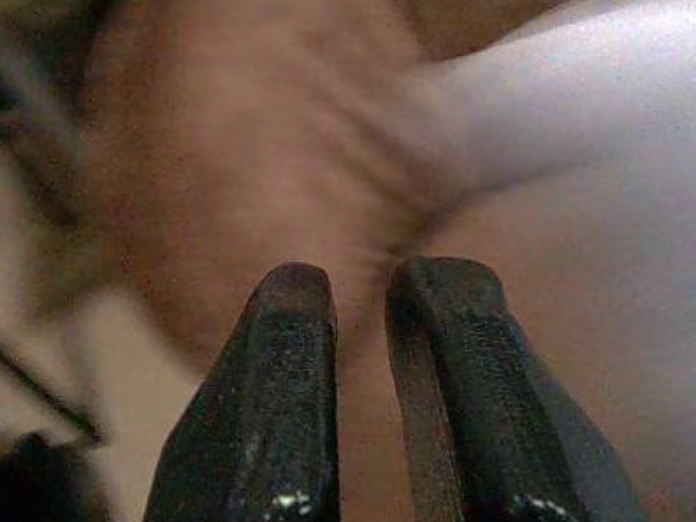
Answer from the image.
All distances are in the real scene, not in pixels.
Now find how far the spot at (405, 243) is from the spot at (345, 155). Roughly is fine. Best guess: 122 millimetres.
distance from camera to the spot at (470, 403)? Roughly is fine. That's 66 millimetres.
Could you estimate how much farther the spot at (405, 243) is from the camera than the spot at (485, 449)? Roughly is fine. Looks like 608 millimetres.
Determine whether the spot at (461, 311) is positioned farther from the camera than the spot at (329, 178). no
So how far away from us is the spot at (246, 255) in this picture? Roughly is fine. Estimated at 525 millimetres.
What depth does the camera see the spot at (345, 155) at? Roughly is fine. Estimated at 588 millimetres.
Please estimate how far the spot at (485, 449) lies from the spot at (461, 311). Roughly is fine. That's roughly 20 millimetres.
